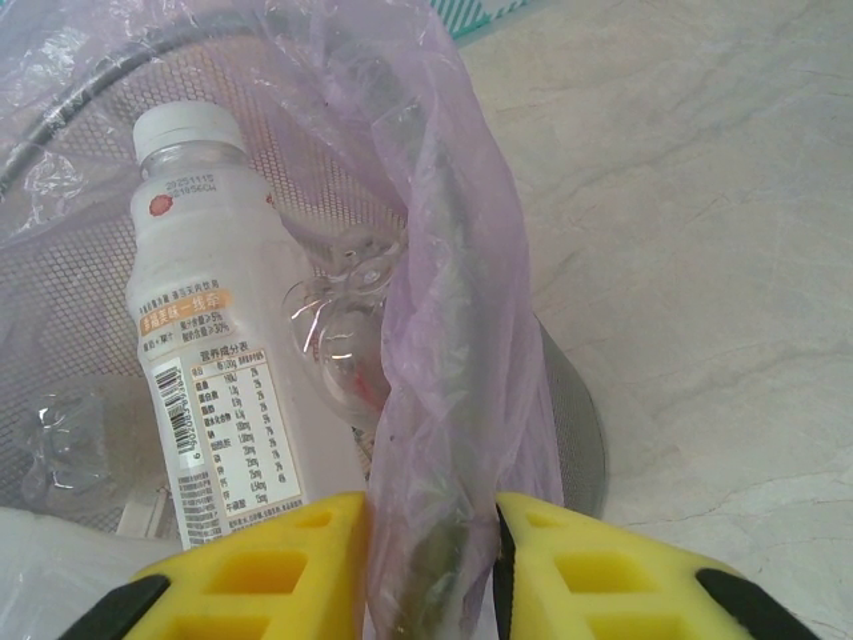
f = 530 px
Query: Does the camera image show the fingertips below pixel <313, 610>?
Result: no
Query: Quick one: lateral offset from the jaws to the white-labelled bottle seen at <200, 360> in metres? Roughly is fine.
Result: left: 0.07 m
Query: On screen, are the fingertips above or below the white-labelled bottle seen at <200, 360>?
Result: below
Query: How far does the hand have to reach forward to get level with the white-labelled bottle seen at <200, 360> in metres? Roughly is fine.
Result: 0.08 m
